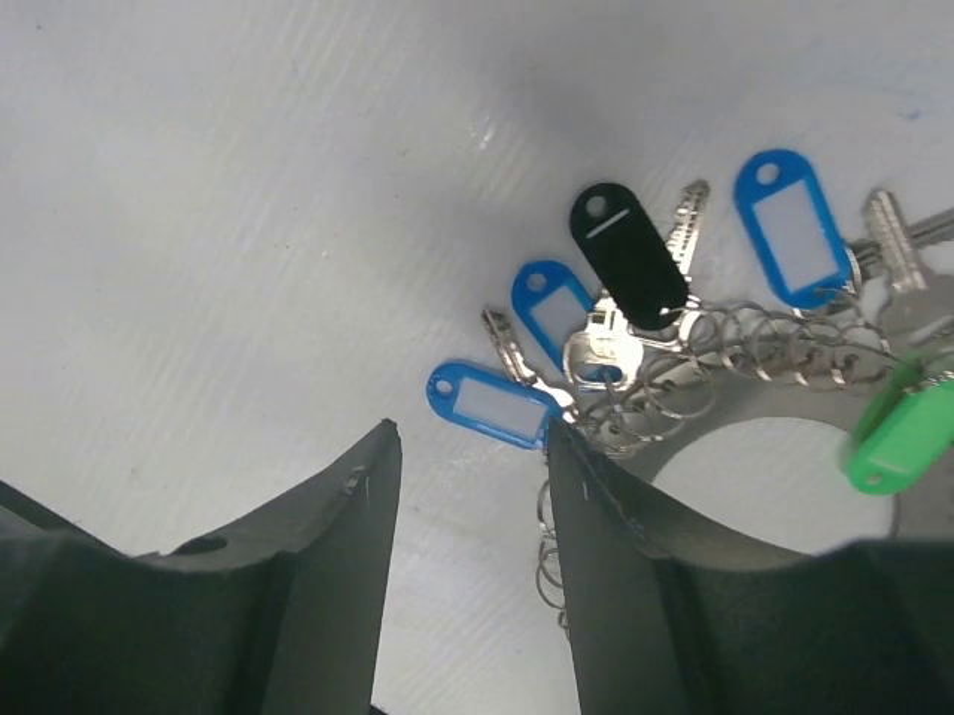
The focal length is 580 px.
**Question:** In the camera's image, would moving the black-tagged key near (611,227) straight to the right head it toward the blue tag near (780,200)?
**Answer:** Yes

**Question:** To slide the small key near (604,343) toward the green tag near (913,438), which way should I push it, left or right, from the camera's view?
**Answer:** Right

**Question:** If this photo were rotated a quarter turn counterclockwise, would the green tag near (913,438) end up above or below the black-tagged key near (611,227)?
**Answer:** Above

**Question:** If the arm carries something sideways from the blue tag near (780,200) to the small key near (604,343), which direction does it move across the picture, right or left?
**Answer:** Left

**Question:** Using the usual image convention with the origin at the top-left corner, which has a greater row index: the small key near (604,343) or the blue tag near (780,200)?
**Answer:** The small key

